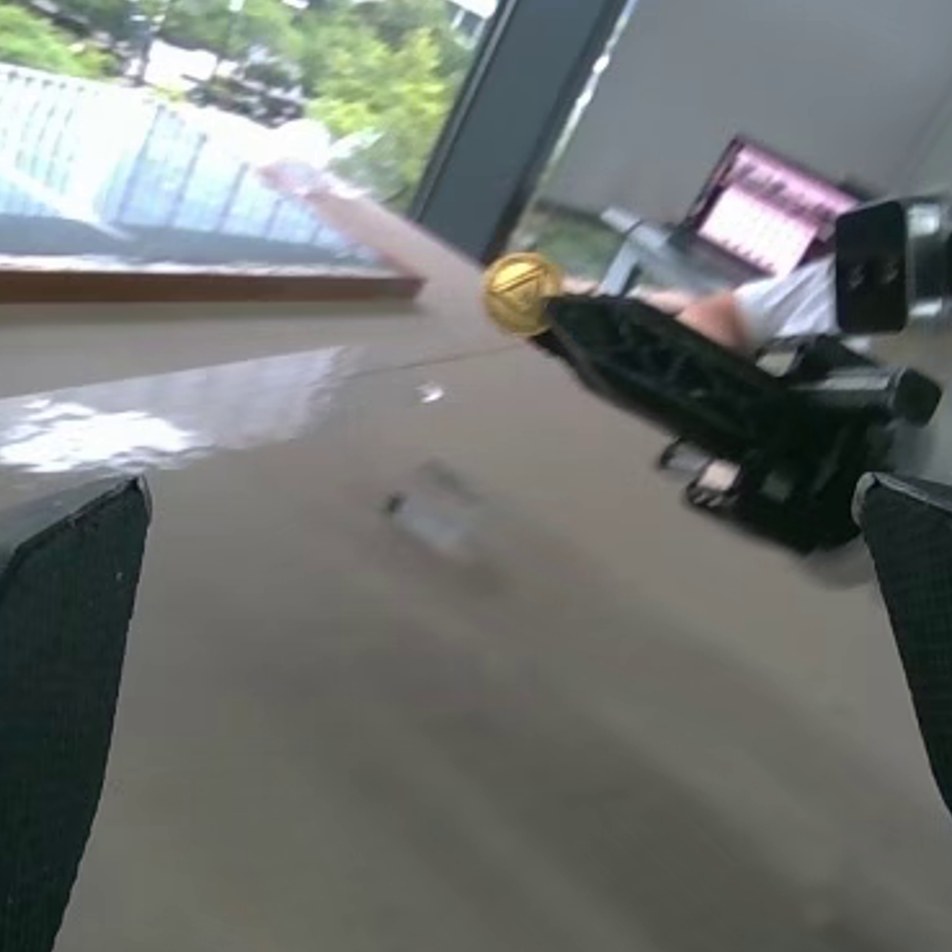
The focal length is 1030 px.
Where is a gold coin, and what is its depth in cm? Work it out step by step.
Pixel: (519, 282)
Edges: (503, 328), (534, 254)
Apparent size = √((534 - 503)² + (328 - 254)²) = 80 px
Physical size ≈ 2.5 cm
Distance from the camera = focal length · physical size / apparent size = 1030 · 2.5 / 80 = 32.2 cm
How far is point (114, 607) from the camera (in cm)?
9.5
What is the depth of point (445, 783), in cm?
28.3
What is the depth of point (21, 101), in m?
0.629
